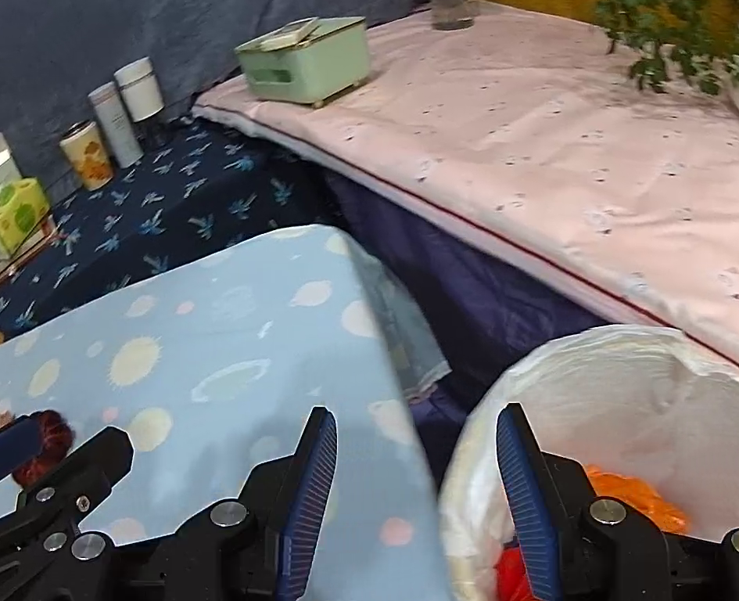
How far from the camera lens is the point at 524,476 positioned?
0.09 m

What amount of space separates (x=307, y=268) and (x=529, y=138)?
0.29 metres

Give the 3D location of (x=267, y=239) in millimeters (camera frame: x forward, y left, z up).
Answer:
(537, 116, 68)

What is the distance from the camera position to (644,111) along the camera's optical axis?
51.8 centimetres

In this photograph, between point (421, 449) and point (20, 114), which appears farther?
point (20, 114)

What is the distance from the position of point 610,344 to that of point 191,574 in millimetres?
313

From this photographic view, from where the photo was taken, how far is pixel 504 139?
516mm

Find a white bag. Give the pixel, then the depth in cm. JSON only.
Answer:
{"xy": [648, 394], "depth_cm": 32.4}

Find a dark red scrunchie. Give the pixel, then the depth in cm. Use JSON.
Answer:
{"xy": [50, 437], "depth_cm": 36.3}

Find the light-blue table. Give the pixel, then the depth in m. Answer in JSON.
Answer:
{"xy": [226, 340], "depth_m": 0.431}

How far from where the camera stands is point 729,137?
0.44 meters

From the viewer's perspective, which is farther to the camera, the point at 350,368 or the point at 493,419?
the point at 350,368

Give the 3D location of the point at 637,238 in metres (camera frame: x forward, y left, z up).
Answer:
(0.355, -0.221, 0.052)

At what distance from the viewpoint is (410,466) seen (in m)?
0.30

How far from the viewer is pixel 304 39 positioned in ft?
2.07

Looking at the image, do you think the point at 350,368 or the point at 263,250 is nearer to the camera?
the point at 350,368

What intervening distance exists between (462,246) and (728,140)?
1.386ft

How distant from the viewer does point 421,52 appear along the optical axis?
83.9cm

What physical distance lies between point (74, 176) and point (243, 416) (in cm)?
87.4

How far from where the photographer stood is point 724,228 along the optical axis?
34.0cm
